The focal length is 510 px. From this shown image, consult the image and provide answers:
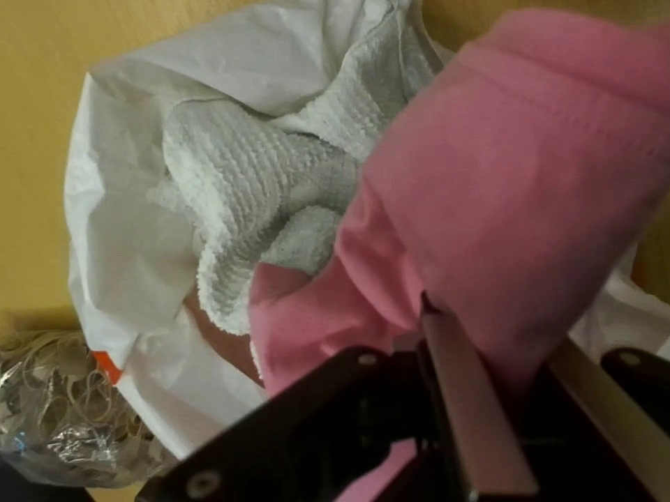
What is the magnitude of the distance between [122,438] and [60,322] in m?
0.157

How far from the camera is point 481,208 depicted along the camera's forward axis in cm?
11.7

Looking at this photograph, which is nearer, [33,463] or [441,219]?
[441,219]

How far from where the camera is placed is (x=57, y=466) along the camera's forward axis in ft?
1.484

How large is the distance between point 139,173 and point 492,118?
0.180 meters

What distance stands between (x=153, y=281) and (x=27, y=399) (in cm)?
26.8

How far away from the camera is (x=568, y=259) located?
0.106 metres

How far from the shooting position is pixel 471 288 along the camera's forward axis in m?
0.117

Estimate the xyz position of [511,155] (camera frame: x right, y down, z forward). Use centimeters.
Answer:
(4.0, -2.2, 11.4)

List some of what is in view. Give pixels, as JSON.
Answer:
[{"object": "white bag", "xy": [120, 237]}]

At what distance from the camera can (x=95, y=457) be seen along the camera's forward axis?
1.415 feet

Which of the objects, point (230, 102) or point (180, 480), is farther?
point (230, 102)

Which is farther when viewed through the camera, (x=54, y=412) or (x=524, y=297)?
(x=54, y=412)

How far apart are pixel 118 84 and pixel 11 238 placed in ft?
1.075

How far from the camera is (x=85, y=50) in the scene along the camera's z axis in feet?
1.143

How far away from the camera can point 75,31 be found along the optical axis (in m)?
0.345

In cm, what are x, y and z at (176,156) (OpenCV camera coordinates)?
(-6.7, -4.0, 22.4)

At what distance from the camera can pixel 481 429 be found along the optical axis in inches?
3.23
